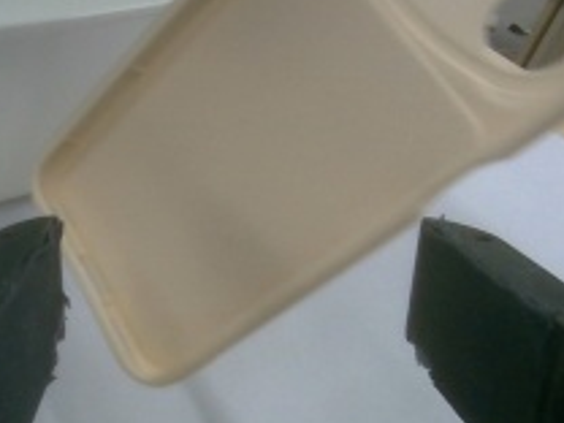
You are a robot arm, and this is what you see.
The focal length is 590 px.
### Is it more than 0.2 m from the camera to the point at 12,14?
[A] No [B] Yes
[B]

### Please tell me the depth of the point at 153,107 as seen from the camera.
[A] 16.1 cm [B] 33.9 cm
[A]

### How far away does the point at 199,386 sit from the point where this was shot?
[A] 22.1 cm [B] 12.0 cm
[A]

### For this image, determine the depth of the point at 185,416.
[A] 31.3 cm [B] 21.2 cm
[B]

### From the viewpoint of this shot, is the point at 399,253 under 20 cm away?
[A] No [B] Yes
[A]

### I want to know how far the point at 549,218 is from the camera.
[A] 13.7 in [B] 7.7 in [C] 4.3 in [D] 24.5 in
[A]

